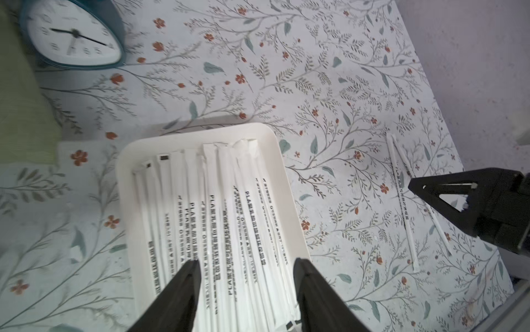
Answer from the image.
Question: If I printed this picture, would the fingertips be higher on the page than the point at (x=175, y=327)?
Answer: Yes.

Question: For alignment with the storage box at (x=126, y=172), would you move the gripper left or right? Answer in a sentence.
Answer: To reach the storage box at (x=126, y=172), the hand has to go left.

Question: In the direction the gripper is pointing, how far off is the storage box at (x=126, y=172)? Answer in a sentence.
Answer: Along the tool axis, the storage box at (x=126, y=172) sits beyond the tool tip by 11.6 centimeters.

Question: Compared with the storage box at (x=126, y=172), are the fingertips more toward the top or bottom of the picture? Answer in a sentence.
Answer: The fingertips are closer to the bottom edge than the storage box at (x=126, y=172).

